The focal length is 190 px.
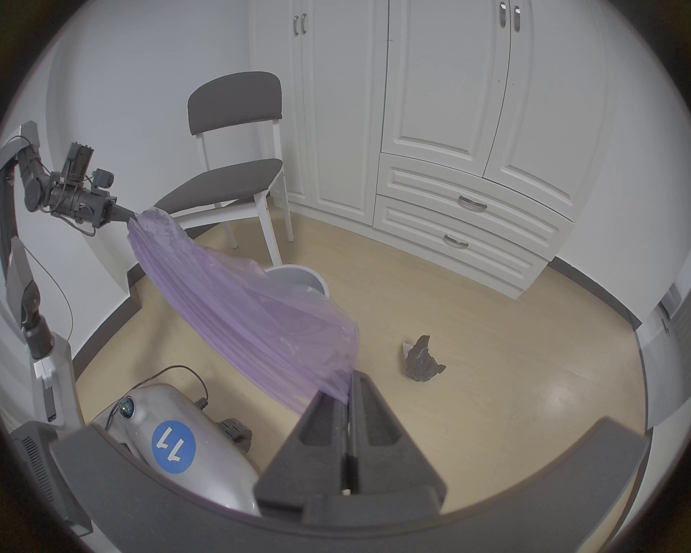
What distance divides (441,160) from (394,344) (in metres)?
0.665

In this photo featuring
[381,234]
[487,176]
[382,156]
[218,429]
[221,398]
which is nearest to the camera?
[218,429]

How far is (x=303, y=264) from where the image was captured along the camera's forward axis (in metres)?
0.850

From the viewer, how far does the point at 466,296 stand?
2.379 ft

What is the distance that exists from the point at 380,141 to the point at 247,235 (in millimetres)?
879

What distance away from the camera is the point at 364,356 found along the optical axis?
56.0cm

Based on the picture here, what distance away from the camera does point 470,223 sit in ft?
2.081

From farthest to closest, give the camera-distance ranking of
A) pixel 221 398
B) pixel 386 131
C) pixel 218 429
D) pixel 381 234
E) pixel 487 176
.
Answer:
pixel 381 234, pixel 386 131, pixel 487 176, pixel 221 398, pixel 218 429

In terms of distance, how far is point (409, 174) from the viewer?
0.659 meters

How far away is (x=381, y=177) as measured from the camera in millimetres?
732

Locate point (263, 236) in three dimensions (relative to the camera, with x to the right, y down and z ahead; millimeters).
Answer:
(-478, -234, 1017)

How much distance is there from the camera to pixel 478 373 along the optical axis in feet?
1.633

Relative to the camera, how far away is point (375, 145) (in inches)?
25.69

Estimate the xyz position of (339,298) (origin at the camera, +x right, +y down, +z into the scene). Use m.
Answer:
(-0.024, 0.082, 0.721)

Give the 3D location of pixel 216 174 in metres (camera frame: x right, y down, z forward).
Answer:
(-0.461, -0.366, 0.533)

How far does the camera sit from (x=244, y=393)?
18.09 inches

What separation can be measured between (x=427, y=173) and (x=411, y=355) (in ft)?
2.067

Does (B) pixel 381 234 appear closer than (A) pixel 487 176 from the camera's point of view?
No

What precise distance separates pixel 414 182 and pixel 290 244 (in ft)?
2.182

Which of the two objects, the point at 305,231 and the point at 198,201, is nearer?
the point at 198,201

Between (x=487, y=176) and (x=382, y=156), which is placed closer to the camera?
(x=487, y=176)

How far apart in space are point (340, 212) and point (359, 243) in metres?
0.199

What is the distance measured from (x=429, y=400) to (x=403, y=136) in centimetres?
89.0
